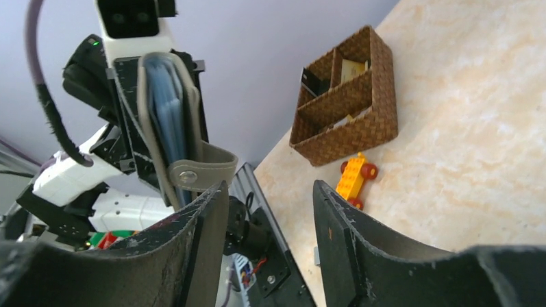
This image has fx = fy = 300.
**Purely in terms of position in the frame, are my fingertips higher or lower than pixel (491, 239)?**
higher

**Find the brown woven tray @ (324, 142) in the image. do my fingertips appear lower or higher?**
lower

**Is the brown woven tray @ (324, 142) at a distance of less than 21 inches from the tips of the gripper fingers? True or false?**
true

